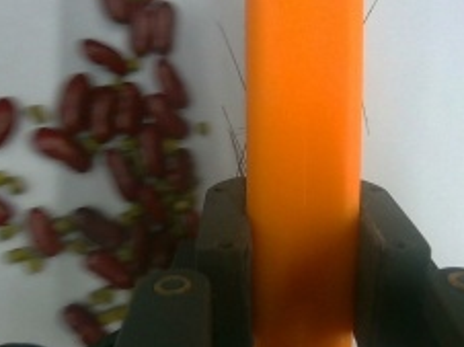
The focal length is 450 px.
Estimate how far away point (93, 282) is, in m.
0.14
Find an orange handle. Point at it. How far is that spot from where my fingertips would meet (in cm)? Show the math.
Where the fingertips would meet: at (295, 247), depth ≈ 11.2 cm
Orange handle: at (304, 11), depth ≈ 6.9 cm
Forward = object depth − fingertip depth = 6.9 − 11.2 = -4.3 cm
Right of the fingertips ≈ -0.2 cm
Down from the fingertips ≈ -3.9 cm
Straight-line distance = √(forward² + right² + down²) = √((-4.3)² + (-0.2)² + (-3.9)²) = 5.8 cm
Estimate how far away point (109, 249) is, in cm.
13.5
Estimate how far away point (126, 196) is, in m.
0.14
